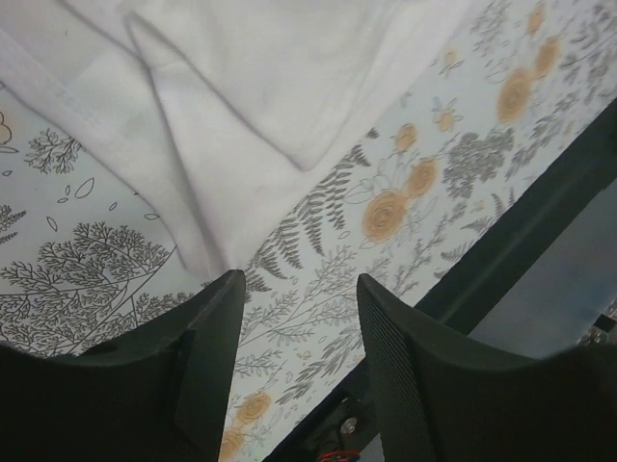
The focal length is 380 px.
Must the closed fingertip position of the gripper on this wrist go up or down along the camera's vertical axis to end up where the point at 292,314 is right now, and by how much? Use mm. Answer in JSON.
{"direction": "down", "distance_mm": 38}

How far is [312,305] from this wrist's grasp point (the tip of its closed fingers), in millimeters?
129

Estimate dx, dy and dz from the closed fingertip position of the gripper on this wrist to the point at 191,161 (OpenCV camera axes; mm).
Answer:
(-52, -54, 35)

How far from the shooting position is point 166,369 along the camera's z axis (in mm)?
69

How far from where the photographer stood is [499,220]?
0.365 metres

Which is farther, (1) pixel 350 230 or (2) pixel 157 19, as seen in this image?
(1) pixel 350 230

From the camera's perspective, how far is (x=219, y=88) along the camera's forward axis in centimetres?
17.7

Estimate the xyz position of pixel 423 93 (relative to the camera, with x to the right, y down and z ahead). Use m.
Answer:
(0.080, -0.092, 0.246)

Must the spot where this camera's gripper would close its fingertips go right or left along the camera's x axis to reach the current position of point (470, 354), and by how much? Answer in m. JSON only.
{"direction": "right", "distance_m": 0.033}

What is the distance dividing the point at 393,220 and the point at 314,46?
13.9 centimetres

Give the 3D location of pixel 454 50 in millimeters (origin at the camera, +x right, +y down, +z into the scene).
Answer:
(100, -120, 244)

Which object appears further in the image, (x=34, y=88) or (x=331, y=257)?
(x=331, y=257)

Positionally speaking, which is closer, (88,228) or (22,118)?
(22,118)

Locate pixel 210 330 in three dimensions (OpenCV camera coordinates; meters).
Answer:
(-0.024, 0.025, 0.100)

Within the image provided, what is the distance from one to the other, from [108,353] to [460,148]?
28.4 centimetres

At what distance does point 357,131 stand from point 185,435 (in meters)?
0.193

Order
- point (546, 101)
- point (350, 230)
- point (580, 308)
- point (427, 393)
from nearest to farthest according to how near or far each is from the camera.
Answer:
point (427, 393) < point (350, 230) < point (546, 101) < point (580, 308)

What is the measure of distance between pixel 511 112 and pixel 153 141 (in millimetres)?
277

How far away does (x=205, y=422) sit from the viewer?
0.097 meters

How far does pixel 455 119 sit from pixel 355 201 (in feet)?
0.324

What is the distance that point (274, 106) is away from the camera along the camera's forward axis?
0.640 ft

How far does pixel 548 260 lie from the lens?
466 millimetres

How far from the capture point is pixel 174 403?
0.073 m

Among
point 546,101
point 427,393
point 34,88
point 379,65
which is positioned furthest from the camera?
point 546,101

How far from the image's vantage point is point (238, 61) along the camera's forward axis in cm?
17.7

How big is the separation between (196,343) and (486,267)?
0.371 meters

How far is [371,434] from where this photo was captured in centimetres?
40.8
